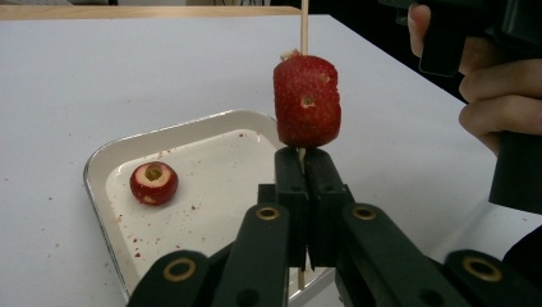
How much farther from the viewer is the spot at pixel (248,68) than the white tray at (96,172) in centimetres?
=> 16.2
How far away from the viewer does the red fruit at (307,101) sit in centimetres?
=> 7.4
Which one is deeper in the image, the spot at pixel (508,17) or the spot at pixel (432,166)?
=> spot at pixel (432,166)
